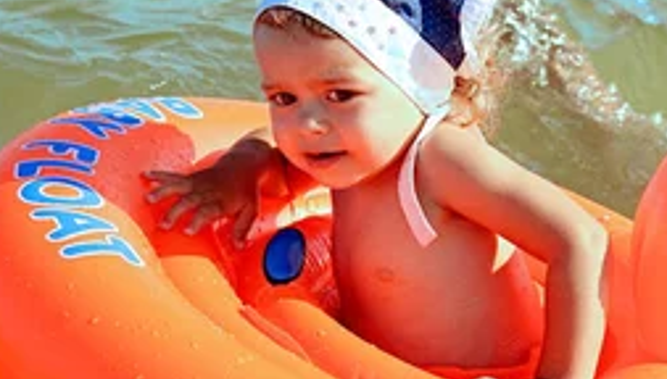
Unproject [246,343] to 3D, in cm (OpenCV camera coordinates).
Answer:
(-16, 29, 342)

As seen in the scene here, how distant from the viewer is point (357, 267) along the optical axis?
12.2 ft

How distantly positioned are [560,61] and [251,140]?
10.3ft

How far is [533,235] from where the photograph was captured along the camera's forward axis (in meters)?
3.47

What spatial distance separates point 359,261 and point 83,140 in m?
0.72

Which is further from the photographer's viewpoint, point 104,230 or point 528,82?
point 528,82

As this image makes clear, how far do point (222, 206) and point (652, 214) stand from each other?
0.89 meters

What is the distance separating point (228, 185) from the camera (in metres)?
3.88

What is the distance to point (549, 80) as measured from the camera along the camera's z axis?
680cm

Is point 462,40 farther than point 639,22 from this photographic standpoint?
No

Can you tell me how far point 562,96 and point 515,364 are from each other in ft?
10.2

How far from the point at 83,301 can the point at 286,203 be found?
80cm

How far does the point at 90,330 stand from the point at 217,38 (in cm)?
345

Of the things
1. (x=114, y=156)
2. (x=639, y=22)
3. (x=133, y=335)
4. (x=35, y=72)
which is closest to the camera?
(x=133, y=335)

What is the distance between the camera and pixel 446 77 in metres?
3.56

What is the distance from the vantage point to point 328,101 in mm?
3498

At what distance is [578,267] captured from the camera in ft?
11.3

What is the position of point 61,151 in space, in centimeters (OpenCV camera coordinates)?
(-59, -8, 394)

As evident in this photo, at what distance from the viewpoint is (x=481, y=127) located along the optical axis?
4.05 m

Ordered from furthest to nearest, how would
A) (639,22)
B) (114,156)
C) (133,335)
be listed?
1. (639,22)
2. (114,156)
3. (133,335)

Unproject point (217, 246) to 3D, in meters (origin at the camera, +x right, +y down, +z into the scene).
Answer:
(-0.25, 0.12, 3.88)

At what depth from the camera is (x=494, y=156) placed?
3.55m

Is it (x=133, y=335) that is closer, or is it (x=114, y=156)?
(x=133, y=335)
